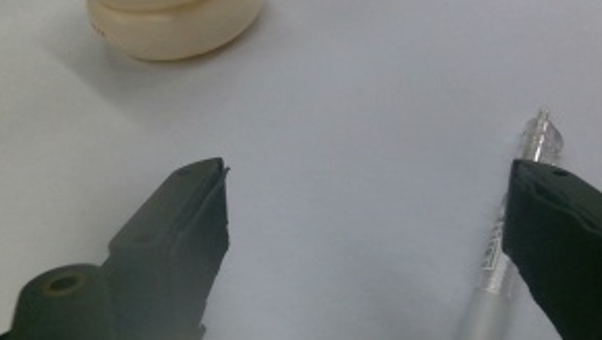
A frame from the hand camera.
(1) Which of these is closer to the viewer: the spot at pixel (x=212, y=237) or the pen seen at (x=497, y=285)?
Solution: spot at pixel (x=212, y=237)
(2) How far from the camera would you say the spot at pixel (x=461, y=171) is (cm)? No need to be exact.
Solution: 18
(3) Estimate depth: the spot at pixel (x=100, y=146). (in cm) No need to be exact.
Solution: 22
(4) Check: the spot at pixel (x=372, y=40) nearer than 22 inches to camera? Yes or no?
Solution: Yes
